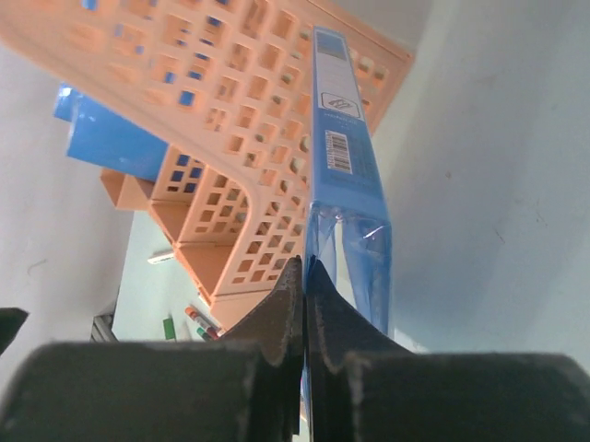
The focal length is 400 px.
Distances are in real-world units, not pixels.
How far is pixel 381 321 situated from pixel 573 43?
0.245 meters

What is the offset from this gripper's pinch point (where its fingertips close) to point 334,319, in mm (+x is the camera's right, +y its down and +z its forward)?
(5, 5, -61)

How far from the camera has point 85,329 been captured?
2.664ft

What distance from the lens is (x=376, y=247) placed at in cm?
9.4

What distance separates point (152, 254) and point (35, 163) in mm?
239

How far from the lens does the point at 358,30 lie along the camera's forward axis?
270 mm

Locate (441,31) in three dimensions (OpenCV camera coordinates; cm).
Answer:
(11.4, -14.7, 30.3)

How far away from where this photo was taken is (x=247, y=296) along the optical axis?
0.380 m

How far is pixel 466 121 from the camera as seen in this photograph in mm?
287

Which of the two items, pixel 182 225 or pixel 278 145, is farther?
pixel 182 225

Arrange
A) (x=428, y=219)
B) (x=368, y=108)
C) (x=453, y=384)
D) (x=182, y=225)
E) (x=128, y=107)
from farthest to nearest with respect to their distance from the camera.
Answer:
(x=182, y=225) > (x=368, y=108) > (x=428, y=219) > (x=128, y=107) > (x=453, y=384)

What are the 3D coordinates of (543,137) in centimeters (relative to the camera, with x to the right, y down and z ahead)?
(16.1, -5.4, 25.0)

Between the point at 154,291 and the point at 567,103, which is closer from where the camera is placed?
the point at 567,103

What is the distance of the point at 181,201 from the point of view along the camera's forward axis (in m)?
0.473

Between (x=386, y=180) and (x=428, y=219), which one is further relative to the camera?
(x=386, y=180)

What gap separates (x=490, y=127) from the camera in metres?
0.274

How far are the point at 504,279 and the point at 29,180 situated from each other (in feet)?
2.281

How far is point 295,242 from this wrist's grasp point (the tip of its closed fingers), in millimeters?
226

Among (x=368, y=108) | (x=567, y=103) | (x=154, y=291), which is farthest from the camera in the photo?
(x=154, y=291)

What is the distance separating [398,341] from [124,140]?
35.1cm

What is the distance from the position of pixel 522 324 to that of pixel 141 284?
0.576 metres

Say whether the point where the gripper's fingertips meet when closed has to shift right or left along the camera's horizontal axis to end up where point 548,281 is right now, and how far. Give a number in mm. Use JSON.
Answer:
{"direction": "right", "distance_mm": 157}

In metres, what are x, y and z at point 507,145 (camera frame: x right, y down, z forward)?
(0.146, -0.052, 0.266)

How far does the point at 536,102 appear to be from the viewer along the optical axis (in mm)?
254

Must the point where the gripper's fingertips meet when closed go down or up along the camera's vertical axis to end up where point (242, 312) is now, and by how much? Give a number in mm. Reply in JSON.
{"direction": "down", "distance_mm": 73}

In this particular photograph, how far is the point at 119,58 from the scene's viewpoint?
7.94 inches

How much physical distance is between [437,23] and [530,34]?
73 millimetres
